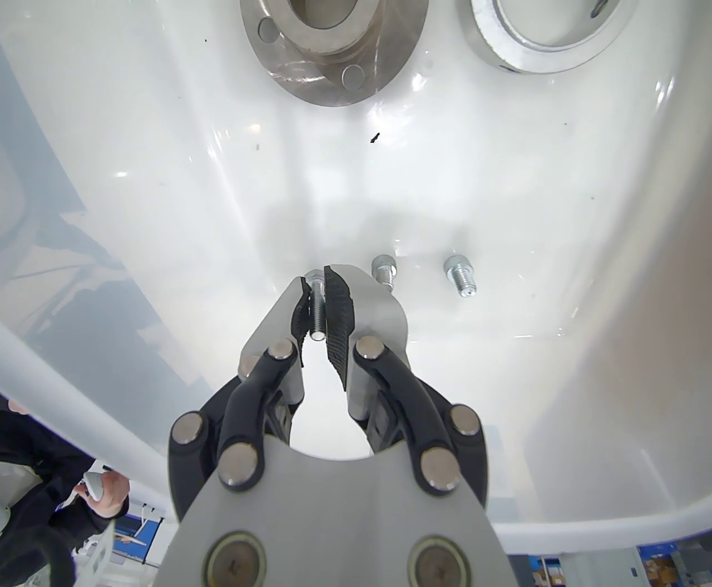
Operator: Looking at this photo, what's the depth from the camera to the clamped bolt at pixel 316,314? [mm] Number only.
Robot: 121
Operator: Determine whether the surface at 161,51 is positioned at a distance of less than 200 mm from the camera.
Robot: yes
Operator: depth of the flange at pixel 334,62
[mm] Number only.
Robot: 80
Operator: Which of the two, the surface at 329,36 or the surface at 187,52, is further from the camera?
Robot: surface at 187,52
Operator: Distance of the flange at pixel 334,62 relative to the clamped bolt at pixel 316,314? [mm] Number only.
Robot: 93
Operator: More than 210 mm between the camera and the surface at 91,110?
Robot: no
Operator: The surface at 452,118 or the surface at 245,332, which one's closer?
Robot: surface at 452,118
